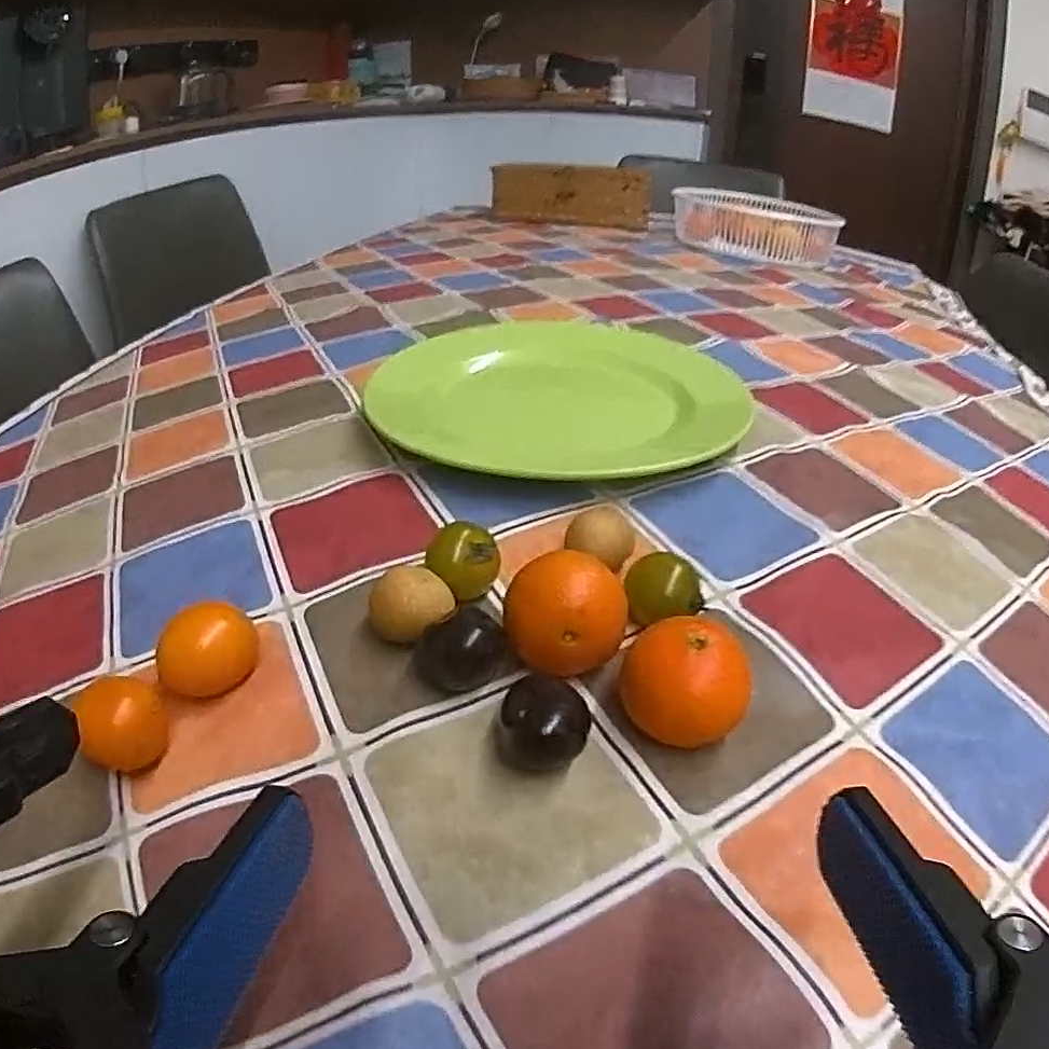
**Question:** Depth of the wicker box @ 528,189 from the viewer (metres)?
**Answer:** The camera is 0.915 m from the wicker box @ 528,189.

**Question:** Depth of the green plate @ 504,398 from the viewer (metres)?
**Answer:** The camera is 0.377 m from the green plate @ 504,398.

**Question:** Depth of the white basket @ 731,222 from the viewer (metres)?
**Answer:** The camera is 0.808 m from the white basket @ 731,222.

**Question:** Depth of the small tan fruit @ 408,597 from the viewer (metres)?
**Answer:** The camera is 0.216 m from the small tan fruit @ 408,597.

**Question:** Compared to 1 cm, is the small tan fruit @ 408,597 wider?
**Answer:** yes

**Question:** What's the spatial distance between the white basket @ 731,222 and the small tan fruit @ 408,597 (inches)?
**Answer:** My estimate is 33.2 in.

